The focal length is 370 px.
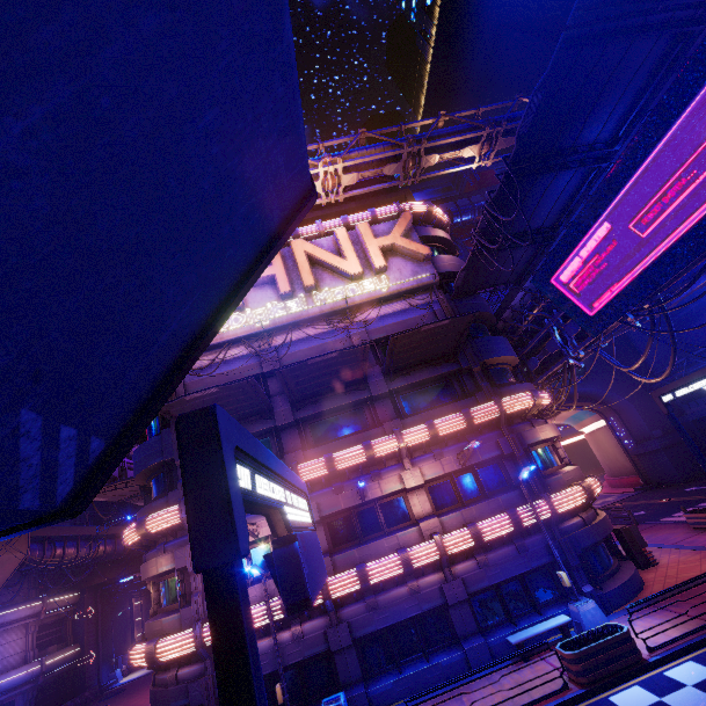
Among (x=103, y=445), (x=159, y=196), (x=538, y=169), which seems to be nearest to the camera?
(x=159, y=196)

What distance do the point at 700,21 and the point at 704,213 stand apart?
539 cm

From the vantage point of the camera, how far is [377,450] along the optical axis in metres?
17.0

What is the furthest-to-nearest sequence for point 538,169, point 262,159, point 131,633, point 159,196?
point 131,633 → point 538,169 → point 262,159 → point 159,196

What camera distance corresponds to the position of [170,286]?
3.64 meters

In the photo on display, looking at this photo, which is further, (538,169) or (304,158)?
(538,169)

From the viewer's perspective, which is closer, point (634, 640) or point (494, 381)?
point (634, 640)

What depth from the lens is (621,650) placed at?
11275mm

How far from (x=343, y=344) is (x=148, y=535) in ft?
40.6

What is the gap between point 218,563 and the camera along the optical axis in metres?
2.12

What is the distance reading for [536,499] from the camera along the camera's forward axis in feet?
55.0

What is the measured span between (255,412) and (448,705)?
13337 millimetres

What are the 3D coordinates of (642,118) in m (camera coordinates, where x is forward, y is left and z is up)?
(12.60, -9.77, 7.89)

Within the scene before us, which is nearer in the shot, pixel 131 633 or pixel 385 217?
pixel 385 217

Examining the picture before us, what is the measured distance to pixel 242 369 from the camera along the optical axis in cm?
1967

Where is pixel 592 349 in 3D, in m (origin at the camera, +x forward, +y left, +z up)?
(20.25, -13.05, 0.18)

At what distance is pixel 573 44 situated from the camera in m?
9.98

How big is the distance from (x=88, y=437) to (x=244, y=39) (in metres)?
3.83

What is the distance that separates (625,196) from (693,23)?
5.02m

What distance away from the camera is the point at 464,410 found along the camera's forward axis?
58.2 feet

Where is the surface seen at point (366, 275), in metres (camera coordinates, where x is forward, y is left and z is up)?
(20.90, -0.78, 4.36)

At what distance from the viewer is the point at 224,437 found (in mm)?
2540

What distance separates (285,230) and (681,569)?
74.5 ft
